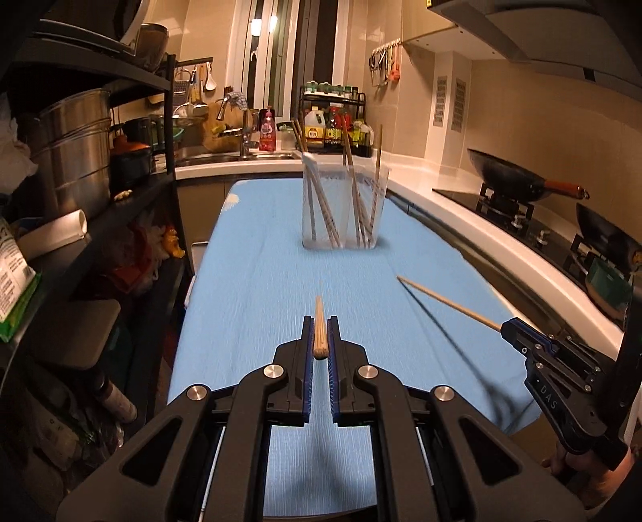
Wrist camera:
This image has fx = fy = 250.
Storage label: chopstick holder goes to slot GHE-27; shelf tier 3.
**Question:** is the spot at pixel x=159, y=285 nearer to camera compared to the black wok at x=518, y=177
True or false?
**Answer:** false

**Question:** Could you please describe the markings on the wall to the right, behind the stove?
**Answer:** The wall is beige with thin lines dividing it into tiles.

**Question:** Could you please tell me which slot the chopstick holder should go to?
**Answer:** The chopstick holder should go to slot GHE-27.

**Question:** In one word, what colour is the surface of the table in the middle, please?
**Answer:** Blue

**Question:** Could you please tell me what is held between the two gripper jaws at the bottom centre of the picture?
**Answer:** A wooden chopstick

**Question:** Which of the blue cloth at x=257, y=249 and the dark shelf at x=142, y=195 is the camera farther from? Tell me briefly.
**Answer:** The dark shelf, I'd say.

